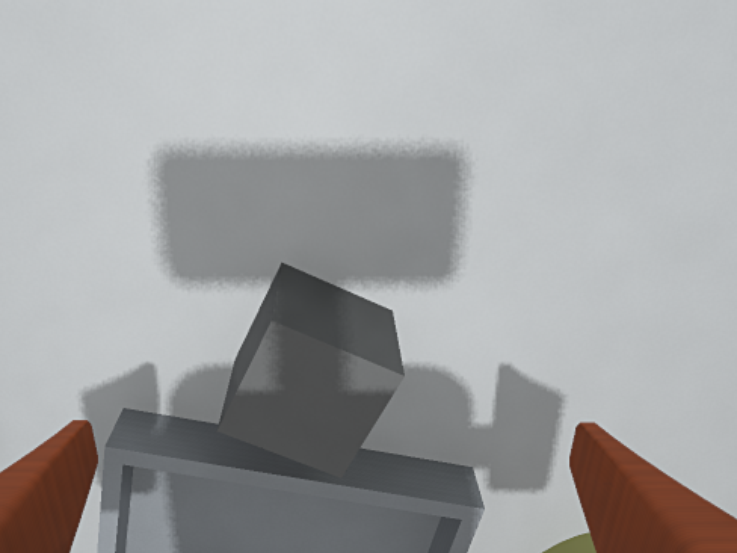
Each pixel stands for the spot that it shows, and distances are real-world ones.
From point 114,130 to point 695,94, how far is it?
0.444 ft

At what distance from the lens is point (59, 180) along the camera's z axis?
0.159m

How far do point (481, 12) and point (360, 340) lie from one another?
7.7cm

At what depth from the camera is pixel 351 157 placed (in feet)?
0.528

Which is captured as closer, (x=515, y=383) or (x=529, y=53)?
(x=529, y=53)

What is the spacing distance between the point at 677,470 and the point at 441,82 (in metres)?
0.138

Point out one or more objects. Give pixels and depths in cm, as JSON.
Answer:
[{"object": "tray", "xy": [269, 520], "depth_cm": 20.2}, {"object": "cube", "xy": [313, 372], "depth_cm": 14.7}]

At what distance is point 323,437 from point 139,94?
0.090m

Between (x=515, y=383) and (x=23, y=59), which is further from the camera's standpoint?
(x=515, y=383)

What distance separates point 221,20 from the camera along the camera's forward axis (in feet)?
0.482

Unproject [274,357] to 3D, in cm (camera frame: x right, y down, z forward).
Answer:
(-2.1, 1.8, 14.5)

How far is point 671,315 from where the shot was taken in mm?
183

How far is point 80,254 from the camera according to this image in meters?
0.167

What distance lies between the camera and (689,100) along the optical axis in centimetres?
16.0

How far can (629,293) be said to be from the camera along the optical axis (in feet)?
0.590

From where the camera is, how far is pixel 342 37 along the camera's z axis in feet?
0.492

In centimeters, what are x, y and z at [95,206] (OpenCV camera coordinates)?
(-6.8, -1.7, 16.2)
